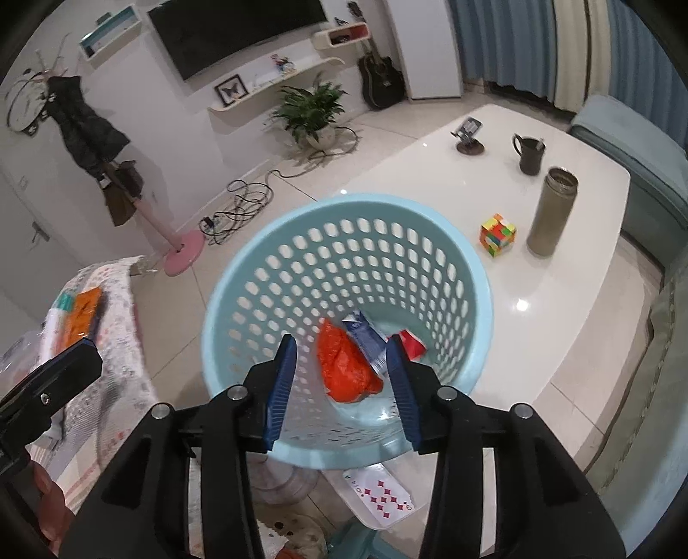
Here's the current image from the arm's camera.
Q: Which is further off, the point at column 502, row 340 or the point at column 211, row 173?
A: point at column 211, row 173
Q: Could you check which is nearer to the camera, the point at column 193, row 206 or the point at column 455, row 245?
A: point at column 455, row 245
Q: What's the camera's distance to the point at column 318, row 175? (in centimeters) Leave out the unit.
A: 153.6
